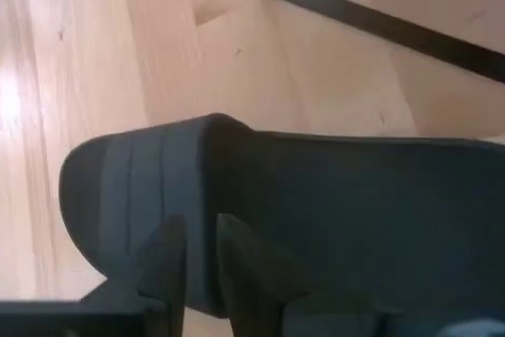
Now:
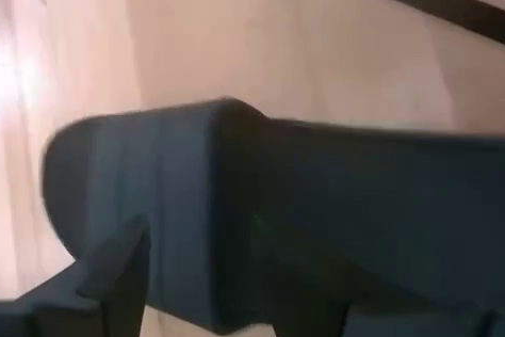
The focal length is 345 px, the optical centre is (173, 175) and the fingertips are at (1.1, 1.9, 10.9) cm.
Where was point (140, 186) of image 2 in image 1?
[147, 192]
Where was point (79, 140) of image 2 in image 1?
[92, 156]
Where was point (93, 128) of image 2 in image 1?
[104, 145]
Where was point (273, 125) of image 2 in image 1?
[256, 136]
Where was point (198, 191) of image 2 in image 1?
[195, 193]
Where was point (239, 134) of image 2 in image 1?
[228, 144]
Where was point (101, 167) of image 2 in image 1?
[112, 180]
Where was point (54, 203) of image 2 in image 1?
[71, 215]
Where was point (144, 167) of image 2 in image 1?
[149, 178]
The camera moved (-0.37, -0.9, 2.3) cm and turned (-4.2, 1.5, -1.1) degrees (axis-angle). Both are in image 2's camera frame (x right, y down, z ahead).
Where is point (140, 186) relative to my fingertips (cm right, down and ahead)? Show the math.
In image 1: (147, 192)
Lens distortion: small
Without the rotation = (147, 192) rotated by (4.2, -1.5, 1.1) degrees = (138, 166)
Disparity in y = 166 − 186 = -20 px
Pixels from centre = 166 − 175 = -9 px
Depth = (focal length × move down − pixels from centre × move ahead) ÷ disparity = (345 × (-0.9) − (-9) × 2.3) ÷ (-20) = (-310.5 − (-20.7)) ÷ (-20) = -289.8 ÷ (-20) = 14.5 cm
Right of the camera = (x − centre x) × depth ÷ focal length = (140 − 173) × 14.5 ÷ 345 = -1.4 cm
Down from the camera = (y − centre y) × depth ÷ focal length = (186 − 175) × 14.5 ÷ 345 = 0.5 cm
From the fingertips = (right, down, depth) − fingertips = (-1.4, 0.5, 14.5) − (1.1, 1.9, 10.9) = (-2.5, -1.4, 3.6) cm
Between the fingers? no
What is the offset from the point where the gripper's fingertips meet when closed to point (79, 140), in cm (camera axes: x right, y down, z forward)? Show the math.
In image 1: (92, 156)
Lens distortion: small
Without the rotation = (92, 156) rotated by (4.2, -1.5, 1.1) degrees = (82, 129)
Disparity in y = 129 − 140 = -11 px
Pixels from centre = 129 − 175 = -46 px
Depth = (focal length × move down − pixels from centre × move ahead) ÷ disparity = (345 × (-0.9) − (-46) × 2.3) ÷ (-11) = (-310.5 − (-105.8)) ÷ (-11) = -204.7 ÷ (-11) = 18.6 cm
Right of the camera = (x − centre x) × depth ÷ focal length = (79 − 173) × 18.6 ÷ 345 = -5.1 cm
Down from the camera = (y − centre y) × depth ÷ focal length = (140 − 175) × 18.6 ÷ 345 = -1.9 cm
From the fingertips = (right, down, depth) − fingertips = (-5.1, -1.9, 18.6) − (1.1, 1.9, 10.9) = (-6.2, -3.8, 7.7) cm
Between the fingers? no
